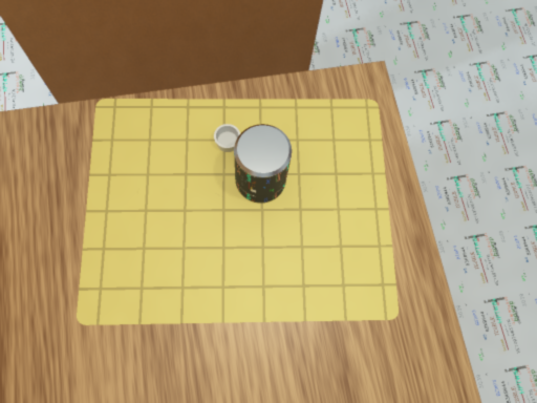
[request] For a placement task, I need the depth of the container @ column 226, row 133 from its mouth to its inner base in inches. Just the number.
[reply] 0.6
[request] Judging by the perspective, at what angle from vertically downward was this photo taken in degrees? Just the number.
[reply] 19
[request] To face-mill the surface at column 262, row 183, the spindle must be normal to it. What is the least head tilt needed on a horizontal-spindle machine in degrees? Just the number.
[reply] 0
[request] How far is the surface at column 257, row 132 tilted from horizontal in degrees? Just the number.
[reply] 1
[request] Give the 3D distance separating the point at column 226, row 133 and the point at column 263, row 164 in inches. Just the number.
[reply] 5.9
